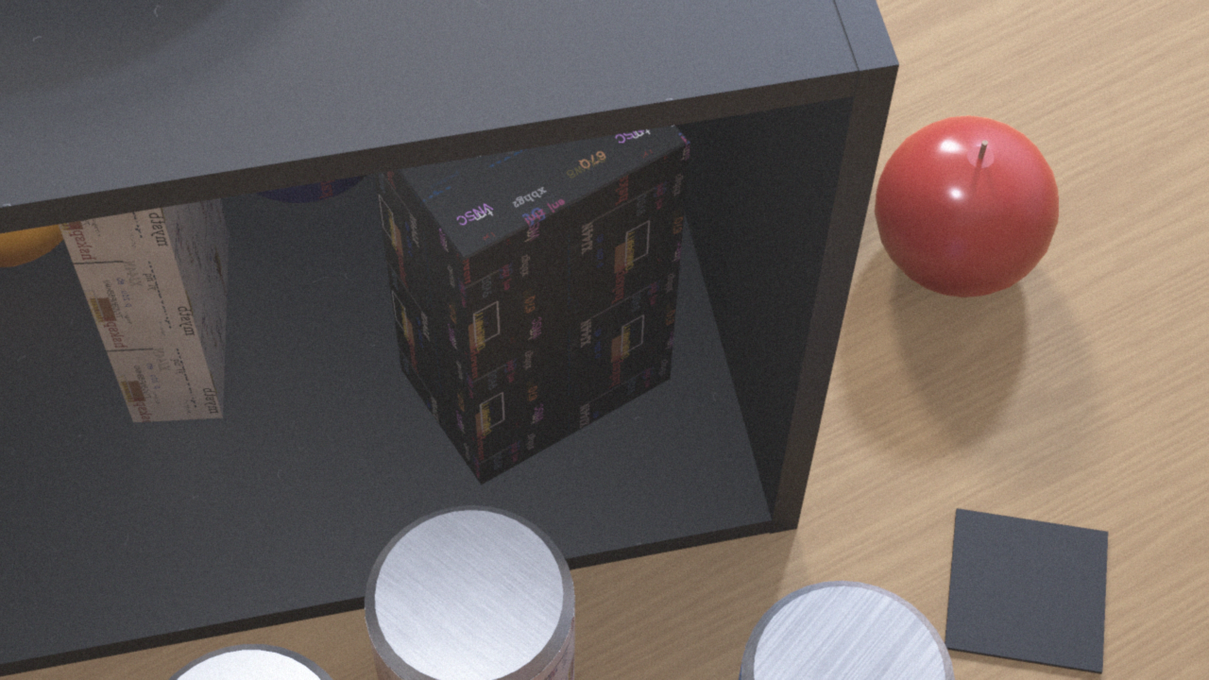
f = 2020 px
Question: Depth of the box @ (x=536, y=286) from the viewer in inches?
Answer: 29.1 inches

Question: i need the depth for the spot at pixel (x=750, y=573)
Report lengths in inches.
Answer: 32.9 inches

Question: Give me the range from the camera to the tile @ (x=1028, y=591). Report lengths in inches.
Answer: 32.7 inches

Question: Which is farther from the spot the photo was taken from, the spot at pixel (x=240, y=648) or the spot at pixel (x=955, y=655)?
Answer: the spot at pixel (x=955, y=655)

